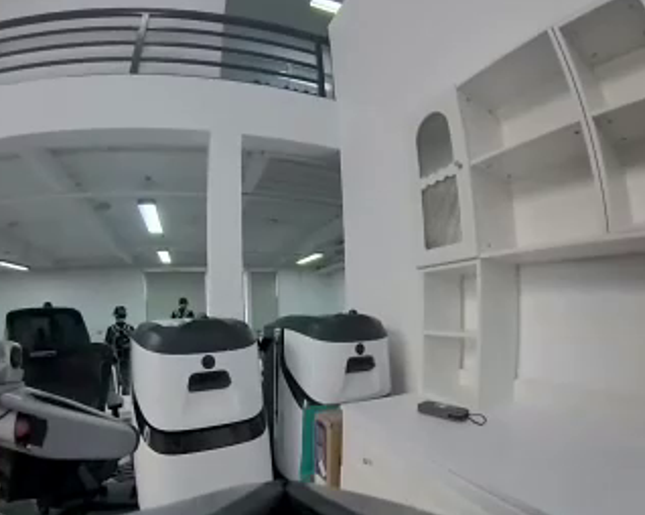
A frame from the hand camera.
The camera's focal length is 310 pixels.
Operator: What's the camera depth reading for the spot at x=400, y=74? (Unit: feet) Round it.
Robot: ~6 feet
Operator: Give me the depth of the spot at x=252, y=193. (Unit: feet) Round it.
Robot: ~12 feet
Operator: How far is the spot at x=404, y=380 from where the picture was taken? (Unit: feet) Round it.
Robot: ~5 feet
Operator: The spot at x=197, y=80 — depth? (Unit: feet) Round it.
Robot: ~7 feet
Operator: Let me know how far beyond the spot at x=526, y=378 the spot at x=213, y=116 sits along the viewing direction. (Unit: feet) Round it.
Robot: ~4 feet
